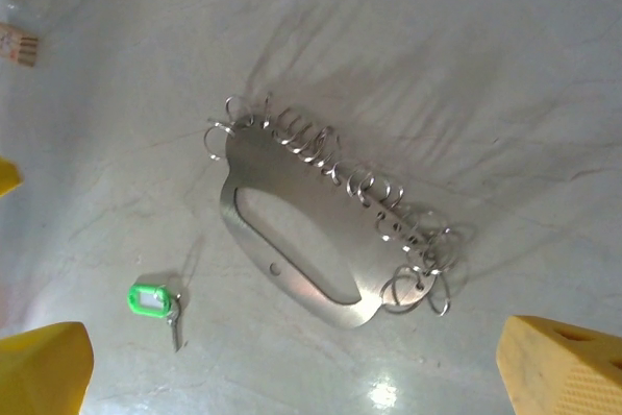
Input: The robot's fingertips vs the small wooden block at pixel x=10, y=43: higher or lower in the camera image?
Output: Lower
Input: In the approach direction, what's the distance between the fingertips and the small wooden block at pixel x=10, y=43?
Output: 13.1 inches
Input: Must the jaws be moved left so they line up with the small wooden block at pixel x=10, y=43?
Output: Yes
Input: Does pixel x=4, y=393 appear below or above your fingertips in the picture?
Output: Below
